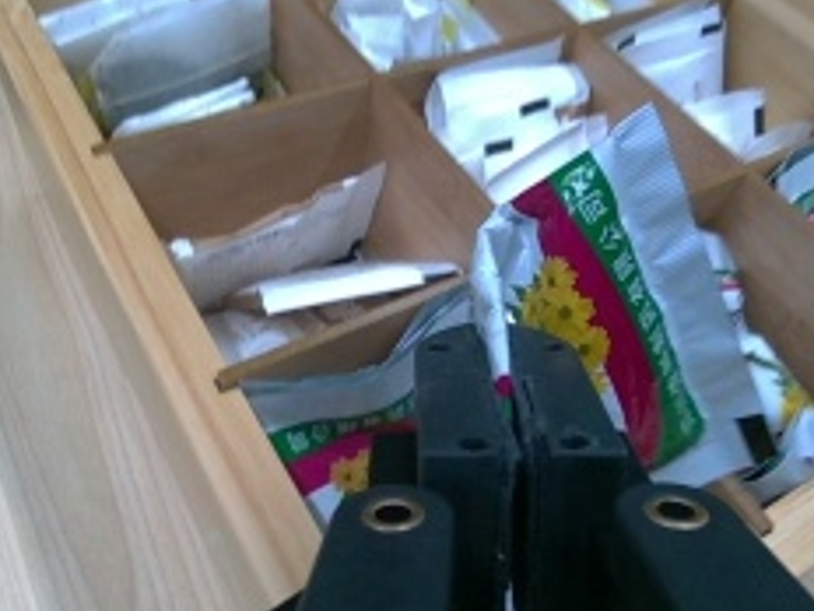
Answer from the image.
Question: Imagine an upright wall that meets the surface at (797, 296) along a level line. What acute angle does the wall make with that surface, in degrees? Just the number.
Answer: 5

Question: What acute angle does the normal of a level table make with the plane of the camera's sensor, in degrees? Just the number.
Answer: 51

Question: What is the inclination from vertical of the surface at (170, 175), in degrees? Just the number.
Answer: 8

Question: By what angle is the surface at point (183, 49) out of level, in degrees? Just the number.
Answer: 82

